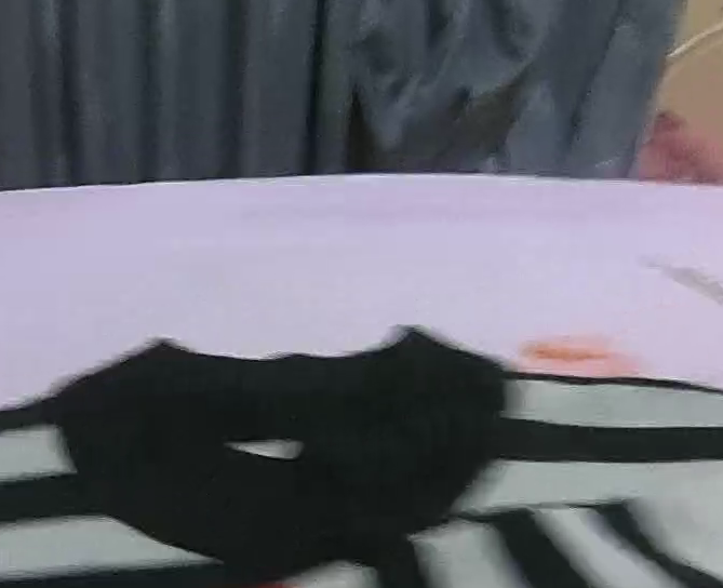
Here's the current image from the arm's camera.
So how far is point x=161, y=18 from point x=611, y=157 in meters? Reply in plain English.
The straight-line distance between point x=161, y=18 and point x=611, y=157 is 0.85 m.
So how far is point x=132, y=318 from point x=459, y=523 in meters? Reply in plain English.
The straight-line distance between point x=132, y=318 and point x=459, y=523 is 0.16 m.
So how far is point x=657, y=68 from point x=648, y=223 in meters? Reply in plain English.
The straight-line distance between point x=657, y=68 and point x=648, y=223 is 1.12 m.
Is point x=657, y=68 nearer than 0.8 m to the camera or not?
No.
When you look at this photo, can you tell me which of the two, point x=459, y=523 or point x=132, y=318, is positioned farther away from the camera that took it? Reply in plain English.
Of point x=459, y=523 and point x=132, y=318, the more distant from the viewpoint is point x=132, y=318.
